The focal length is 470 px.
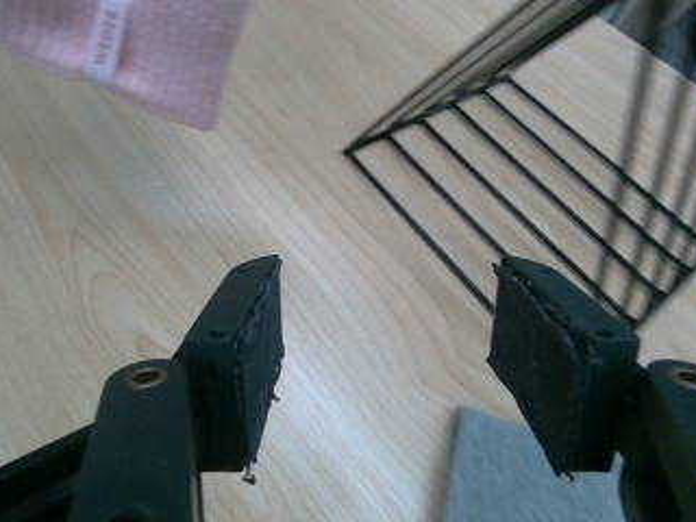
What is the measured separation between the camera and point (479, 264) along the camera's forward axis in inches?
10.75

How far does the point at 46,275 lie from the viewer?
234 millimetres

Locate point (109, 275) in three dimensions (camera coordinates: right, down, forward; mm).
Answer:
(-121, 7, 239)

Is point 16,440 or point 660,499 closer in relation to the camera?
point 660,499

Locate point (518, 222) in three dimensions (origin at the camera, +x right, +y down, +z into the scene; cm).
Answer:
(10.6, -2.4, 29.3)

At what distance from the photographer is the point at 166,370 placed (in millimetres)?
69

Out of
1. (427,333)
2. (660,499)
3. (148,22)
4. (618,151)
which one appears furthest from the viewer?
(618,151)

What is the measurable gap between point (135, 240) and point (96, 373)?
7.2cm

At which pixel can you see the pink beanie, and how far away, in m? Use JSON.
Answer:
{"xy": [127, 42], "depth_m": 0.183}

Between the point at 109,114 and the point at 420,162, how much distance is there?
0.650 feet

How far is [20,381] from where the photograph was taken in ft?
0.68

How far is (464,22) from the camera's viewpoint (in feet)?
1.29

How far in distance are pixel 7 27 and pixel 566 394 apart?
223 mm

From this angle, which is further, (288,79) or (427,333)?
(288,79)

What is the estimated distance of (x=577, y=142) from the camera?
0.34 m

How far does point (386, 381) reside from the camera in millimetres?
231

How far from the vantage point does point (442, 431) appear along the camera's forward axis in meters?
0.22

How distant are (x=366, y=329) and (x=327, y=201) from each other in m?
0.08
